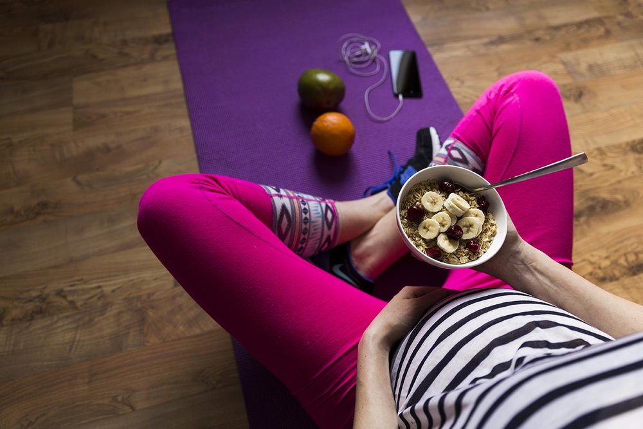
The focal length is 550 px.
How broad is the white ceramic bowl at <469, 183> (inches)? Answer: 6
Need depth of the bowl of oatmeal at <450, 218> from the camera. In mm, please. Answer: 699
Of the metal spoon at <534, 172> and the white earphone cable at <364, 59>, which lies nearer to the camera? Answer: metal spoon
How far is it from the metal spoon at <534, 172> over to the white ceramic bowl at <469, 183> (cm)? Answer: 8
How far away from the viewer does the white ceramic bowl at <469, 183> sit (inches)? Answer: 29
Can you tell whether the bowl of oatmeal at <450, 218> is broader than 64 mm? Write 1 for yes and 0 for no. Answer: 1
